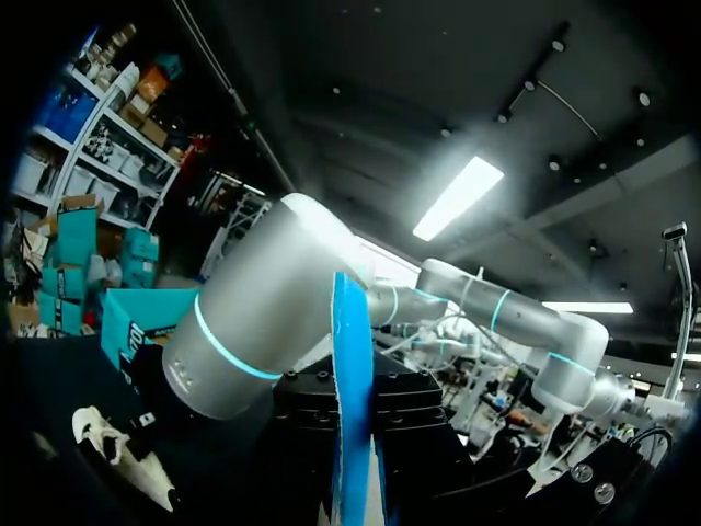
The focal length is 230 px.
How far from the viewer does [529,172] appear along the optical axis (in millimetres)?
1767

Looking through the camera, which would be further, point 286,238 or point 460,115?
point 460,115

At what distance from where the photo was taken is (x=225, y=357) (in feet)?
0.387

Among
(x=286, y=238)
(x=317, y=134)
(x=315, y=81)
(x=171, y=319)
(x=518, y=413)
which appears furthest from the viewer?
(x=317, y=134)

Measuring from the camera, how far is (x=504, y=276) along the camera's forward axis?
3923 mm

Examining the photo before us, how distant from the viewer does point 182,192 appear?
92.89 inches

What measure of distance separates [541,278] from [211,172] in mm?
5763

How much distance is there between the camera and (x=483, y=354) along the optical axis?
153.8 centimetres

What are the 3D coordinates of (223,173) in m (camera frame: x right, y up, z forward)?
(-2.194, 1.576, 3.096)

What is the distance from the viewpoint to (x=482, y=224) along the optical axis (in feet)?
10.017

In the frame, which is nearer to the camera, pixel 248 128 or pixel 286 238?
pixel 286 238

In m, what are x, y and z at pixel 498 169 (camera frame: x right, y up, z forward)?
(1.046, 0.746, 1.369)

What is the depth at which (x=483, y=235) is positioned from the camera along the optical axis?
10.560 feet

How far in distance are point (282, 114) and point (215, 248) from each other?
2.403m

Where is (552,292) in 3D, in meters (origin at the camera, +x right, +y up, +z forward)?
(3.667, -0.417, 3.203)

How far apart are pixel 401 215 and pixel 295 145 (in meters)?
2.315

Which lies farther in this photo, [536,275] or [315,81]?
[536,275]

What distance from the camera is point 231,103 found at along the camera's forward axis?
2177mm

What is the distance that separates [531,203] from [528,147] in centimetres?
81.2

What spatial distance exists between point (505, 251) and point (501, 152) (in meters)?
1.939

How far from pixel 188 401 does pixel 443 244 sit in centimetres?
457.7

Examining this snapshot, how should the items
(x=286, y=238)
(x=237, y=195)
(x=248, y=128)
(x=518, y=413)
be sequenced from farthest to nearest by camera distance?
1. (x=237, y=195)
2. (x=248, y=128)
3. (x=518, y=413)
4. (x=286, y=238)

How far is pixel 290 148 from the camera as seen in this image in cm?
335.6
